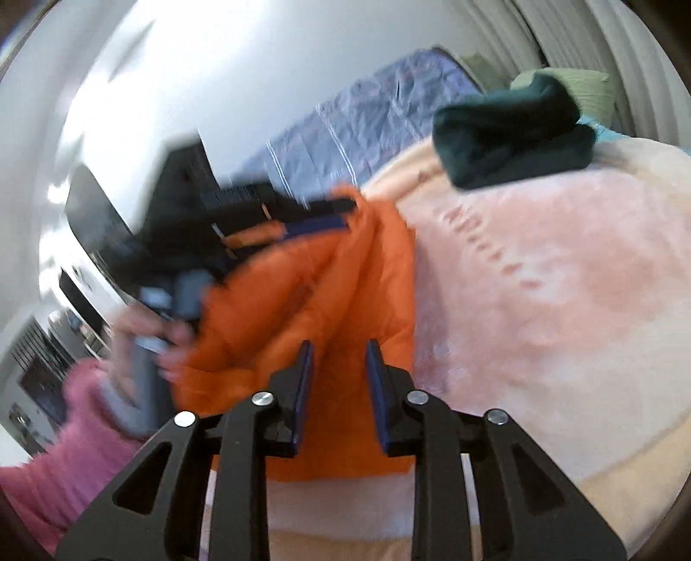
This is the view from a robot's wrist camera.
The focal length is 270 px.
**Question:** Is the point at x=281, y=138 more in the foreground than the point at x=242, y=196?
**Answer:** no

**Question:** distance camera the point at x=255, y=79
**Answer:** 105.7 cm

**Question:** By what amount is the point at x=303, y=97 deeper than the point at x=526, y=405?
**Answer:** 99.9 cm

